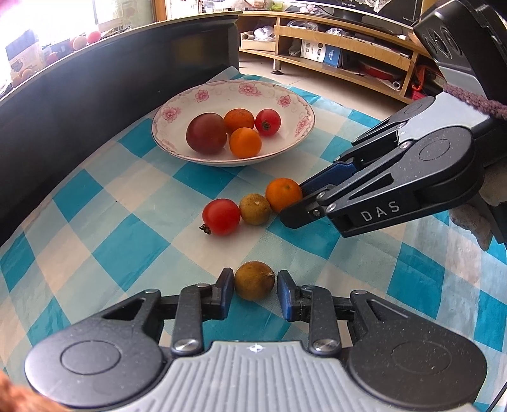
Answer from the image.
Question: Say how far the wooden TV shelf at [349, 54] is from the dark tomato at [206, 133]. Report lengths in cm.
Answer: around 114.8 cm

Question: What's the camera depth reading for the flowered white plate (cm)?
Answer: around 26.6 cm

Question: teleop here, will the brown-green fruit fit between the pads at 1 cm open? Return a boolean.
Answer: false

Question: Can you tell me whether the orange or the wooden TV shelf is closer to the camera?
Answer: the orange

